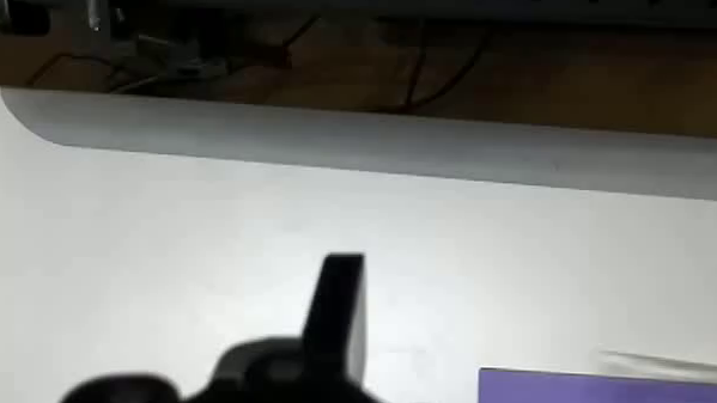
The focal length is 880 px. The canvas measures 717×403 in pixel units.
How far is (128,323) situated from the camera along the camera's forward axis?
59.3cm

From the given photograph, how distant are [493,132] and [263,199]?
150mm

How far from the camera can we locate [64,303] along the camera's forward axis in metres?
0.60

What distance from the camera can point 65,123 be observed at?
0.59 meters

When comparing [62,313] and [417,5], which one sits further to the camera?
[62,313]

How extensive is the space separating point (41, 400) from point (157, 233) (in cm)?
14.5

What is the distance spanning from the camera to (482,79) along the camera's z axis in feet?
4.52

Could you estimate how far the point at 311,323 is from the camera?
0.435 ft

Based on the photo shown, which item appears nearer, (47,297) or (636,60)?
(47,297)

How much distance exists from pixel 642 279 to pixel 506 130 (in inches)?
4.68

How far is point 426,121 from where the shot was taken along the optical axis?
21.11 inches

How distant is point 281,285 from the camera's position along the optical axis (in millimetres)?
562

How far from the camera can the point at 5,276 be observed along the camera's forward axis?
2.010ft

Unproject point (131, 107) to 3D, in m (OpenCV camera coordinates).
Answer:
(-0.145, -0.061, 0.582)

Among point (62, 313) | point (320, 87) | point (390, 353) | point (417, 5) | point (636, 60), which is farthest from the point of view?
point (320, 87)

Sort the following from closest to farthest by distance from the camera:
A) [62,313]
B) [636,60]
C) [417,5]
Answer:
[417,5] < [62,313] < [636,60]

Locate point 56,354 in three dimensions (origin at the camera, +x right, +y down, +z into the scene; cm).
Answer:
(-19.9, 10.2, 60.9)

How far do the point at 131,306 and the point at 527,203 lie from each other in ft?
0.88

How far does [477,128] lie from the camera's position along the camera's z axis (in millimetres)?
528

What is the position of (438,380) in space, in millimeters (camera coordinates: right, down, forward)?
(50, 111, 542)

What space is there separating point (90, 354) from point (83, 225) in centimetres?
8.6

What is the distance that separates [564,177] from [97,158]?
11.77 inches
